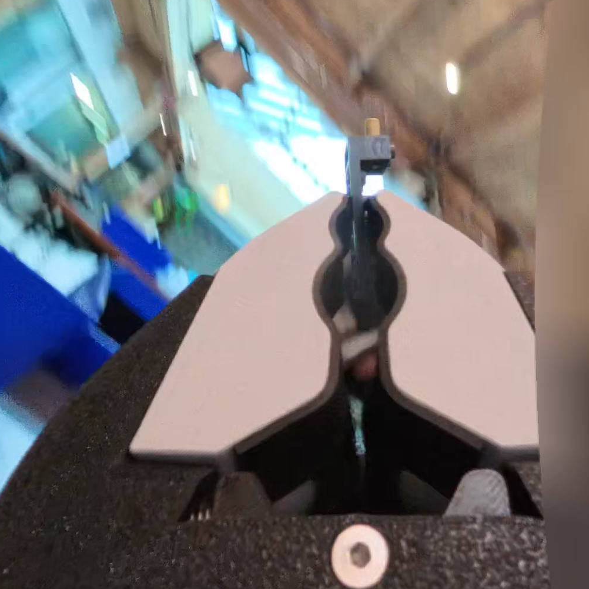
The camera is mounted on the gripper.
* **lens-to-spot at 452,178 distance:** 4.49 m.
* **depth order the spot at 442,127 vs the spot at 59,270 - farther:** The spot at 442,127.
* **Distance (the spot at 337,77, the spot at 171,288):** 3.16 m.
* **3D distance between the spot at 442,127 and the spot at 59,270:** 3.41 m.
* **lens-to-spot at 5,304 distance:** 0.24 m.
